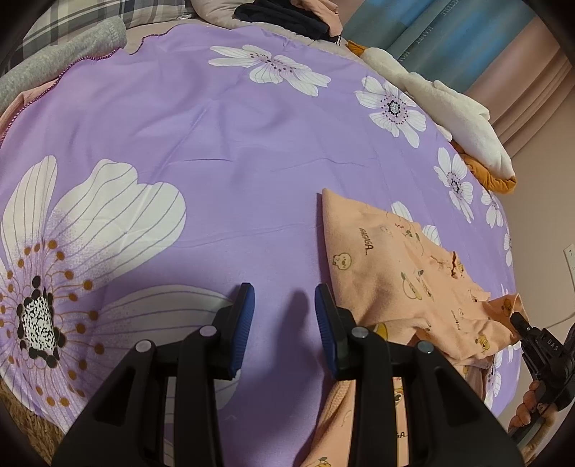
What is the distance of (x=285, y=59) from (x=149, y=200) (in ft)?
1.50

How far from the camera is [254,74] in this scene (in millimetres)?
271

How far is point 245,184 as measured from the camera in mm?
161

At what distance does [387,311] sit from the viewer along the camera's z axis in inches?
4.90

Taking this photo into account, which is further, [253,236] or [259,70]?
[259,70]

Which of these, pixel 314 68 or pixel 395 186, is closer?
pixel 395 186

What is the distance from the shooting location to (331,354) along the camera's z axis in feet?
0.24

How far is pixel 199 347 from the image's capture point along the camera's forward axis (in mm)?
68

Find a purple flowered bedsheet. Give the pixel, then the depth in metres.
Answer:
[215, 143], 0.166 metres

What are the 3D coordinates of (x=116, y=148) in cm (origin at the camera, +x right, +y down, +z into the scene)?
(-12.8, -6.4, 11.8)

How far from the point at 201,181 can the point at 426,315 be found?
188mm

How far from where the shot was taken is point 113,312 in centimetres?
8.0

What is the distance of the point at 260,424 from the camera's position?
0.08m

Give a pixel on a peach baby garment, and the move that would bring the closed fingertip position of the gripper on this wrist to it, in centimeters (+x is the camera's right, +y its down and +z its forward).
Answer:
[395,259], offset (8.0, -1.7, 1.9)

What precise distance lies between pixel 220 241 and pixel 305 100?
0.909ft

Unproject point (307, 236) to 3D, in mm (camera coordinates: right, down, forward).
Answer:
(14, 1, 163)

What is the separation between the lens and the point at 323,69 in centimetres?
42.0

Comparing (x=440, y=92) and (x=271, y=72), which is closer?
(x=271, y=72)

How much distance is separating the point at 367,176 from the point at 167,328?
0.843 ft
